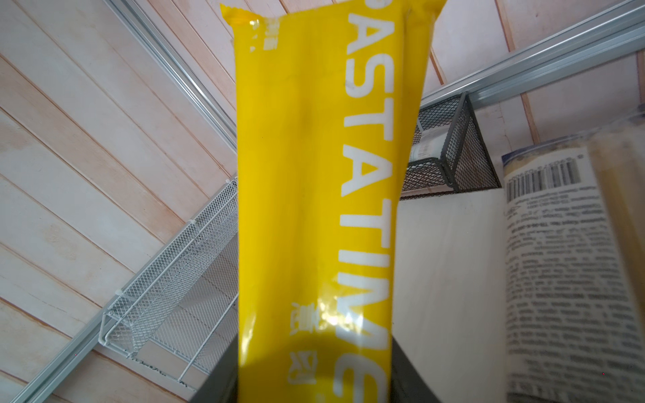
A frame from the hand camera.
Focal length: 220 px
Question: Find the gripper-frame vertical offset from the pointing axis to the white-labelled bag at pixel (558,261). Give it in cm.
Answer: It's 2.2 centimeters up in the gripper's frame.

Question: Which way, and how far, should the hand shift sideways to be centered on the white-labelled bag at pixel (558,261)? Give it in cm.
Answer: 10.9 centimeters right, approximately.

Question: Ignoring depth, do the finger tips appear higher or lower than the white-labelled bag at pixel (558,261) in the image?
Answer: The finger tips are lower in the image.

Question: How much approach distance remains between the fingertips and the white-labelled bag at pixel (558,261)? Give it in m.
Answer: 0.012 meters from the fingertips.

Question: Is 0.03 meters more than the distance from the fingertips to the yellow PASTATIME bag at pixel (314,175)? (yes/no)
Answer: no

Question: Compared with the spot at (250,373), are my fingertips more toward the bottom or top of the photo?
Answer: The fingertips are closer to the top edge than the spot at (250,373).

